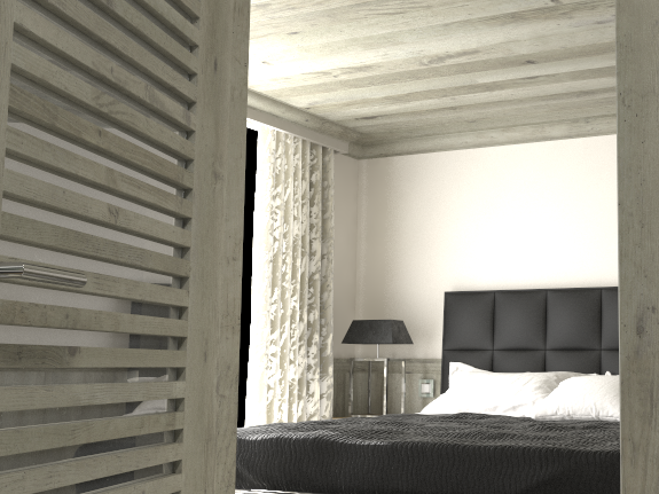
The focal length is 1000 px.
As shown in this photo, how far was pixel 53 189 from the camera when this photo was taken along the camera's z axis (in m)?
1.73

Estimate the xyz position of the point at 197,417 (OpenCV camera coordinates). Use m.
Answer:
(-0.29, 0.38, 2.31)

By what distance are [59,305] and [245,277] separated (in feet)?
16.7

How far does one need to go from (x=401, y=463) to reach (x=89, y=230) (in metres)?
2.50

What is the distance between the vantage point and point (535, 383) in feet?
20.5

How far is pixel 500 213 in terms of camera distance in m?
7.16

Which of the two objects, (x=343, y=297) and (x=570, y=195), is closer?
(x=570, y=195)

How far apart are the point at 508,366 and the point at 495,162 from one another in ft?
4.92

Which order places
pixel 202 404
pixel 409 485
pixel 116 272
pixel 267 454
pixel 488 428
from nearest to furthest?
pixel 116 272 < pixel 202 404 < pixel 409 485 < pixel 267 454 < pixel 488 428

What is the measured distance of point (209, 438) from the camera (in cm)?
238

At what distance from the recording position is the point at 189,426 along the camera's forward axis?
2268mm

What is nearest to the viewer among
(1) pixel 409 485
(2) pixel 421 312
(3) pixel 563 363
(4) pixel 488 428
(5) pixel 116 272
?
(5) pixel 116 272

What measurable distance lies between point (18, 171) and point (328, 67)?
4266 mm

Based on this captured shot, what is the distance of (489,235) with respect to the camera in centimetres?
718

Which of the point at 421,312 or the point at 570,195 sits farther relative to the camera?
the point at 421,312

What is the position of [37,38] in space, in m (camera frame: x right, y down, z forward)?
(-0.46, -0.34, 1.70)

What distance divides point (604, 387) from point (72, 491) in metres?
4.30

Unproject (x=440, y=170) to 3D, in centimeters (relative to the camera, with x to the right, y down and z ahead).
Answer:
(84, -58, 748)

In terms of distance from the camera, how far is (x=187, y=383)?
2257mm

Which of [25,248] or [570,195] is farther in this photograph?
[570,195]

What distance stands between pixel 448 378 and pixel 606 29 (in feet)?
9.90

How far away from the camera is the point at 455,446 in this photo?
3.98m

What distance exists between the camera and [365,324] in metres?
7.20
